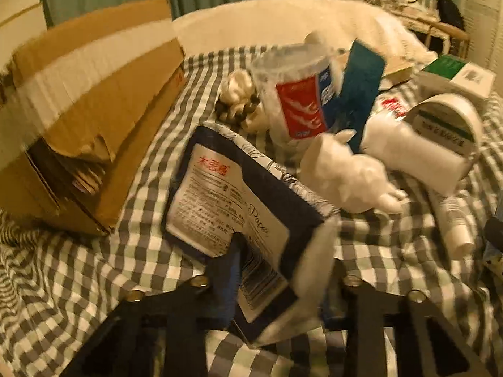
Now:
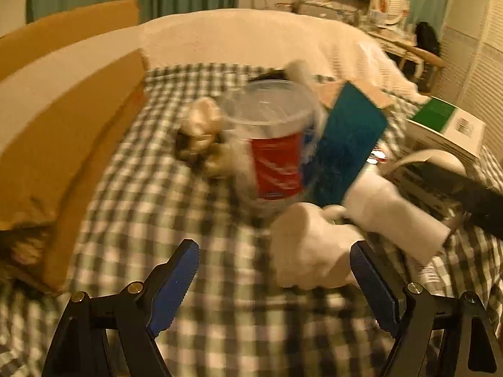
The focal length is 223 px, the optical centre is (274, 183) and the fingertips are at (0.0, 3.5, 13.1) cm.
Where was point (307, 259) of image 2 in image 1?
[323, 174]
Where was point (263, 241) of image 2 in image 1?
[295, 176]
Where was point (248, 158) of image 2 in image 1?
[277, 103]
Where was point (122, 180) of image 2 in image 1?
[170, 140]
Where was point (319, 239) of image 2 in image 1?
[332, 157]
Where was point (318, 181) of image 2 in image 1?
[341, 125]
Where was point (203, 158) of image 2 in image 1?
[241, 118]
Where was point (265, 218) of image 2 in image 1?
[297, 159]
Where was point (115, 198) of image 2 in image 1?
[165, 153]
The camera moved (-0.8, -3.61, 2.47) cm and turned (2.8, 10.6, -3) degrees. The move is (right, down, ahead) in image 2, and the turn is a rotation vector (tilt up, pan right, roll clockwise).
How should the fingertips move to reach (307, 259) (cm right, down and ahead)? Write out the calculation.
Same point in image 1: (323, 174)
Lens distortion: small
Corrected for the turn = (323, 174) rotated by (-2.8, -10.6, 3) degrees = (281, 186)
Disparity in y = 186 − 259 = -73 px
Pixels from centre = 186 − 183 = 3 px
Depth = (focal length × move down − pixels from centre × move ahead) / disparity = (223 × (-3.61) − 3 × 2.47) / (-73) = (-805.03 − 7.41) / (-73) = -812.44 / (-73) = 11.1 cm
Right of the camera ≈ 1.7 cm
Down from the camera ≈ 4.0 cm
From the fingertips = (right, down, depth) − fingertips = (1.7, 4.0, 11.1) − (0.0, 3.5, 13.1) = (1.7, 0.5, -2.0) cm
If I closed now, would that point be between the fingertips? yes
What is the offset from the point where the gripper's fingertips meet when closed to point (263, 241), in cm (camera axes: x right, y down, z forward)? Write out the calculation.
Same point in image 1: (295, 176)
Lens distortion: small
Corrected for the turn = (295, 176) rotated by (-2.8, -10.6, 3) degrees = (254, 187)
Disparity in y = 187 − 241 = -54 px
Pixels from centre = 187 − 183 = 4 px
Depth = (focal length × move down − pixels from centre × move ahead) / disparity = (223 × (-3.61) − 4 × 2.47) / (-54) = (-805.03 − 9.88) / (-54) = -814.91 / (-54) = 15.1 cm
Right of the camera = (x − centre x) × depth / focal length = (263 − 274) × 15.1 / 223 = -0.7 cm
Down from the camera = (y − centre y) × depth / focal length = (241 − 183) × 15.1 / 223 = 3.9 cm
From the fingertips = (right, down, depth) − fingertips = (-0.7, 3.9, 15.1) − (0.0, 3.5, 13.1) = (-0.7, 0.4, 2.0) cm
If I closed now, would that point be between the fingertips? no
